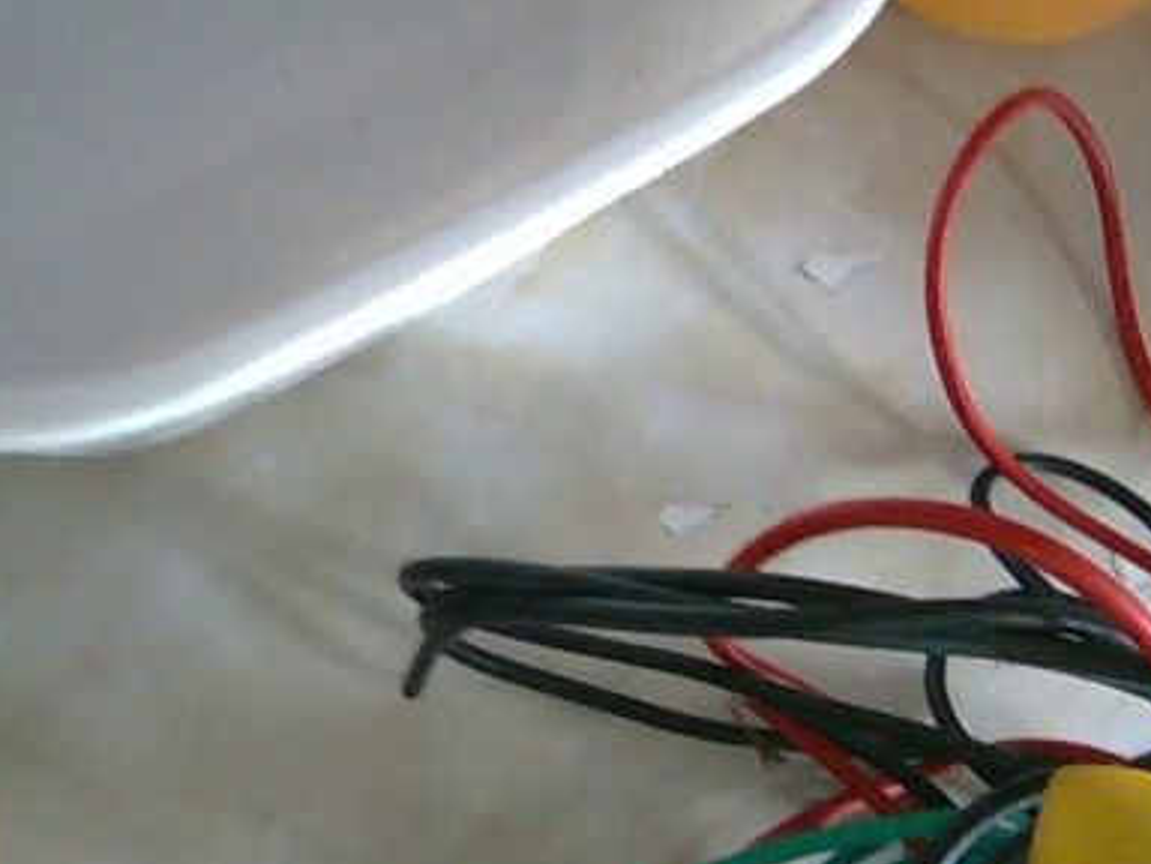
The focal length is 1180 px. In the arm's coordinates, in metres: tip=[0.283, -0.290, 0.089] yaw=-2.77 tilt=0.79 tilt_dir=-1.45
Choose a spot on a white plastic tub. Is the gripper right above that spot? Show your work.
White plastic tub: at (67, 43)
Where the gripper would land: (370, 792)
Gap right in the picture ≈ -0.052 m
Gap up in the picture ≈ 0.107 m
Picture right, in the arm's axes = (cos(yaw), sin(yaw)) = (cos(-2.77), sin(-2.77)) = (-0.932, -0.363)
Picture up, in the arm's axes = (-sin(yaw), cos(yaw)) = (0.363, -0.932)
Move = gap right · picture right + gap up · picture up = -0.052 · (-0.932, -0.363) + 0.107 · (0.363, -0.932) = (0.087, -0.081) m
Goal = tip + move = (0.283, -0.290) + (0.087, -0.081) = (0.370, -0.371) m
Length of the move = √(0.087² + (-0.081)²) = 0.119 m
Lined up (within 0.02 m)? 0.119 ≥ 0.02, so no
